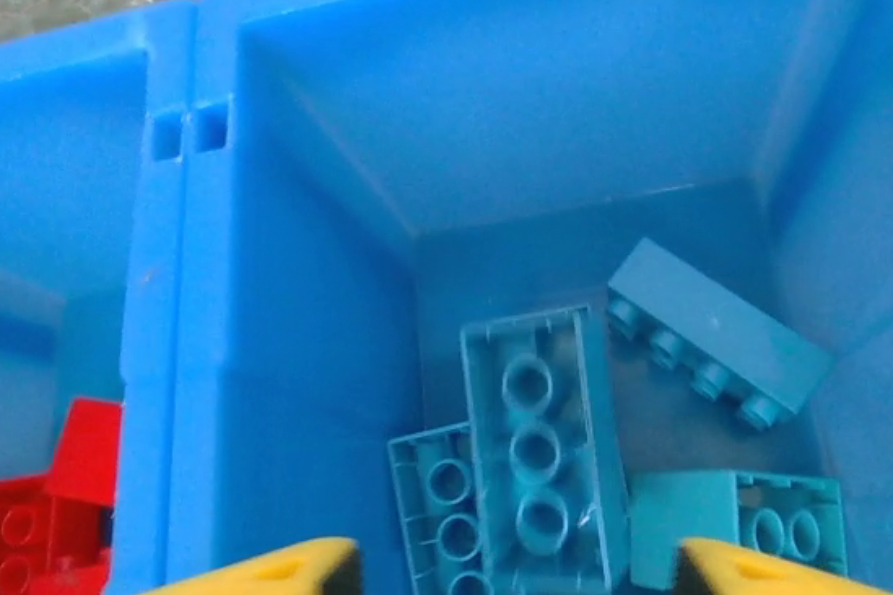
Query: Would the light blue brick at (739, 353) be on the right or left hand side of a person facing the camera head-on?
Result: left
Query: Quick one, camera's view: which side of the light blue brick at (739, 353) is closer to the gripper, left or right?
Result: left
